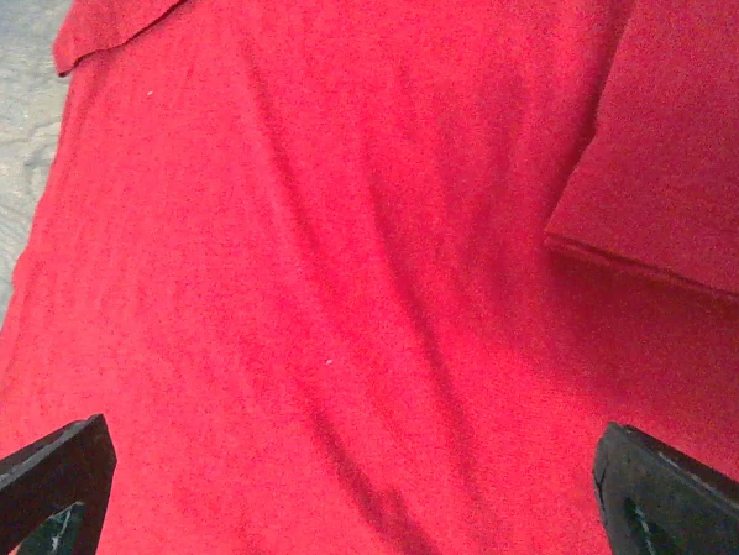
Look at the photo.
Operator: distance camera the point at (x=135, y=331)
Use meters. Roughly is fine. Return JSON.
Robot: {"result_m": 0.28}
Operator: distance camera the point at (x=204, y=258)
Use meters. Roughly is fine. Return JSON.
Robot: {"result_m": 0.26}
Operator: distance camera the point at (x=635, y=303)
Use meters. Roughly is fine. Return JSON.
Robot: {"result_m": 0.15}
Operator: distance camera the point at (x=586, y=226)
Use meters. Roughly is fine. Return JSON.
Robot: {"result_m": 0.15}
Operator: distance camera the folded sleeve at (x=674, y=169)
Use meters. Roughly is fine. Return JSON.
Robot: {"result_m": 0.15}
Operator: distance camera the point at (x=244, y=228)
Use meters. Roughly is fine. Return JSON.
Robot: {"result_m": 0.25}
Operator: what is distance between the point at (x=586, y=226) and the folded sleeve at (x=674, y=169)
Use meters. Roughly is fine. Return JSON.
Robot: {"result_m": 0.03}
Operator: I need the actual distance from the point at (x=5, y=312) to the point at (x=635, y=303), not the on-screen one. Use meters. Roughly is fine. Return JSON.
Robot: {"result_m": 0.45}
